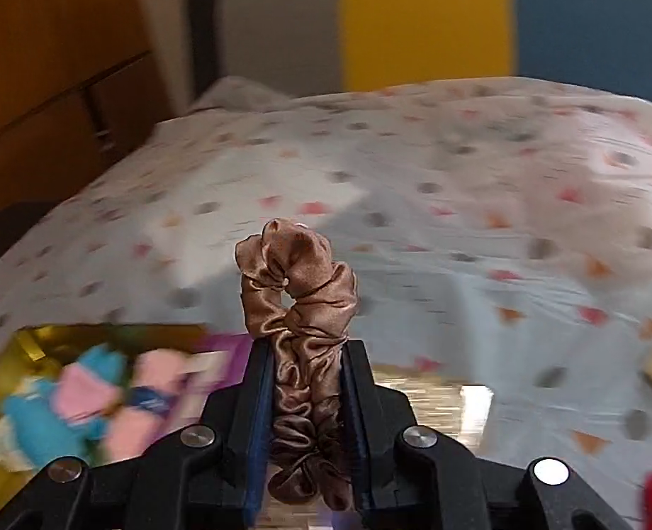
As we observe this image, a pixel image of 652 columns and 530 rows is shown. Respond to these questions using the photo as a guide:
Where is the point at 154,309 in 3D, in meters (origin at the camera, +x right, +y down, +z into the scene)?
(-0.203, 0.055, 0.487)

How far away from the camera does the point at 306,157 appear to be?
0.667 metres

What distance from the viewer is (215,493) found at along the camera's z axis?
2.71 inches

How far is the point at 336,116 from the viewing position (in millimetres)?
842

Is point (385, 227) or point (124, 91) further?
point (124, 91)

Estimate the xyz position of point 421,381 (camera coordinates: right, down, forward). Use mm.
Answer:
(59, 72, 260)

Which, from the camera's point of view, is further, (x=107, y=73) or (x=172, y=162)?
(x=107, y=73)

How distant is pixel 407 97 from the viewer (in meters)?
0.855

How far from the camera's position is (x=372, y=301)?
458mm

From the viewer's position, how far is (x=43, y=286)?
22.70 inches

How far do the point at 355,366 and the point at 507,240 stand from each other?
1.529ft

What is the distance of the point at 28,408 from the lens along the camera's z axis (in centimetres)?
30.8

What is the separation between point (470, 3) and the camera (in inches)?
28.98

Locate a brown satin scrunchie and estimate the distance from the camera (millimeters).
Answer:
(299, 300), 119 millimeters

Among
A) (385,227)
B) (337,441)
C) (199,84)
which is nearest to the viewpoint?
(337,441)

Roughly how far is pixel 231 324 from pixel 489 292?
276 millimetres

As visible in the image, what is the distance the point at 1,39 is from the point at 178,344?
3.729 ft

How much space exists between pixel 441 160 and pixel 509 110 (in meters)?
0.165
